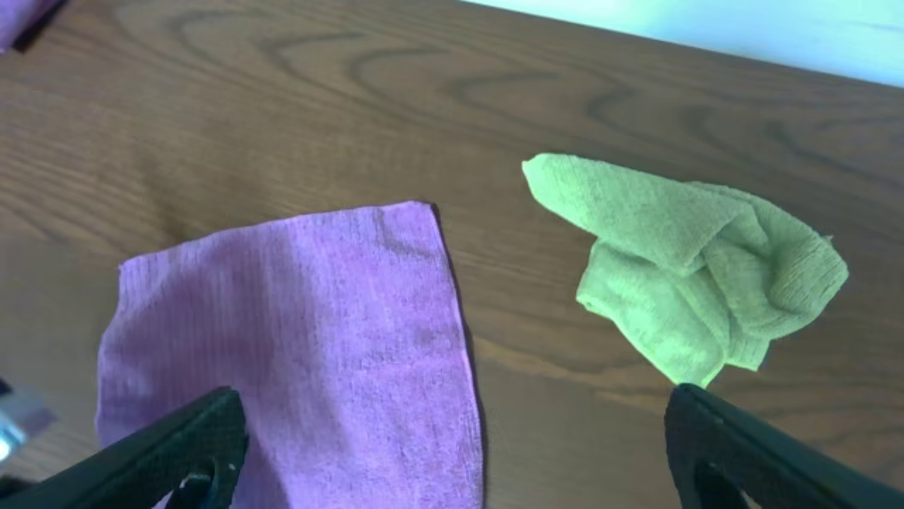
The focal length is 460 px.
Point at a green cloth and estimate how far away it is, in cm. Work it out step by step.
Position in the image: (714, 275)
Edge pixels: (567, 155), (780, 335)
Size in pixels = sqrt((780 - 567)^2 + (335 - 155)^2) = 279 px
Actual size ≈ 21.5 cm
Distance = focal length * actual size / size in pixels = 460 * 21.5 / 279 = 35.4 cm
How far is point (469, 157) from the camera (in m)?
0.431
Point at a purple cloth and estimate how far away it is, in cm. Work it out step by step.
Position in the image: (297, 310)
Edge pixels: (99, 355), (466, 355)
Size in pixels = 466 - 99 = 367 px
Actual size ≈ 31.8 cm
Distance = focal length * actual size / size in pixels = 460 * 31.8 / 367 = 39.9 cm
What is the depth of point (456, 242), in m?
0.409
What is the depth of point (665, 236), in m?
0.348
